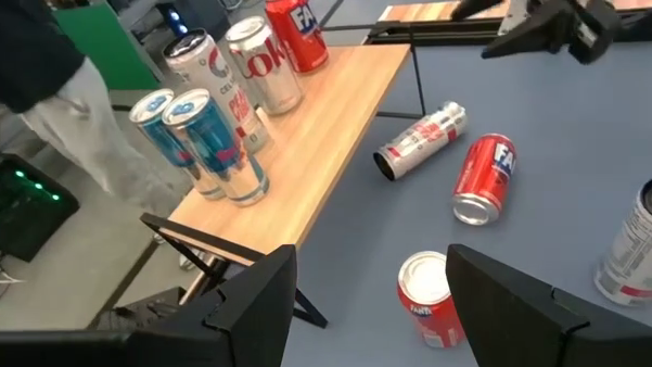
In the gripper frame, how far must I translate up or down so I'm aligned with the blue can at pixel 194,118, in cm?
A correction of 1.7 centimetres up.
You're trying to reach the blue can at pixel 194,118. Move left or right?
left
Does the red can at pixel 490,159 appear on the left or right relative to the tool tip?
Right, judging by the image.
If we only count the gripper's forward direction, how far is the red can at pixel 490,159 from the fingertips, in cm?
Still 33.9 centimetres.
